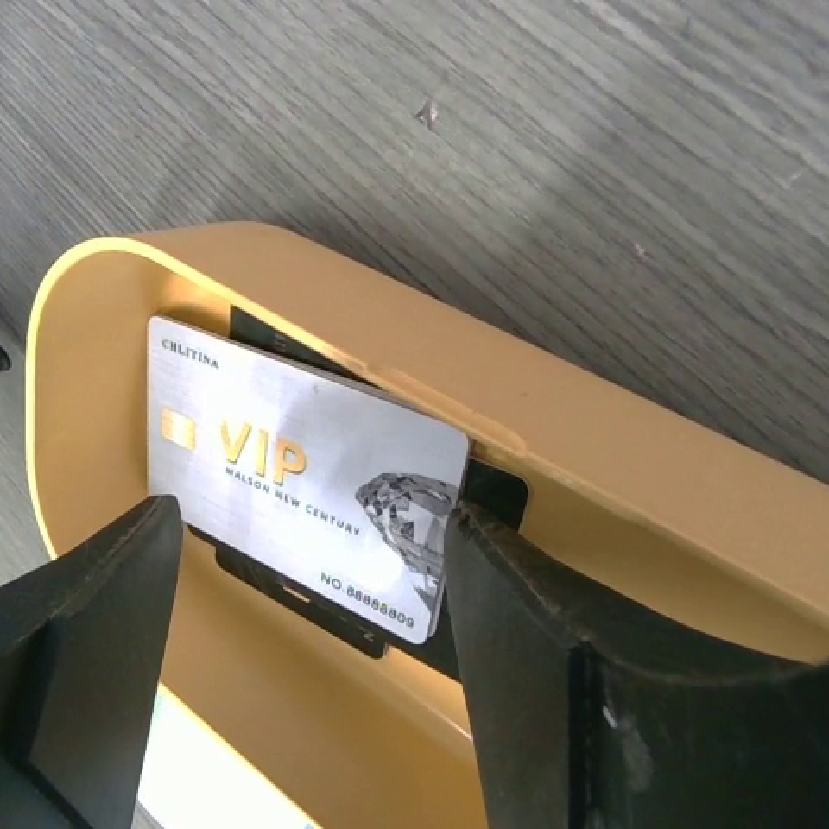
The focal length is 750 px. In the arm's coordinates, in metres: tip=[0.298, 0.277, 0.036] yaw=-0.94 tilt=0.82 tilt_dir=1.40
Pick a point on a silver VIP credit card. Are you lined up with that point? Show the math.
Silver VIP credit card: at (308, 470)
Going straight down, the gripper lands at: (342, 494)
Offset right in the image ≈ -0.008 m
Offset up in the image ≈ 0.004 m
Image right, in the arm's axes = (cos(yaw), sin(yaw)) = (cos(-0.94), sin(-0.94)) = (0.590, -0.808)
Image up, in the arm's axes = (-sin(yaw), cos(yaw)) = (0.808, 0.590)
Move = offset right * image right + offset up * image up = -0.008 * (0.590, -0.808) + 0.004 * (0.808, 0.590) = (-0.001, 0.009) m
Target = tip + move = (0.298, 0.277) + (-0.001, 0.009) = (0.297, 0.286) m
Distance to move = sqrt((-0.001)^2 + 0.009^2) = 0.009 m
Lined up (within 0.02 m)? 0.009 < 0.02, so yes
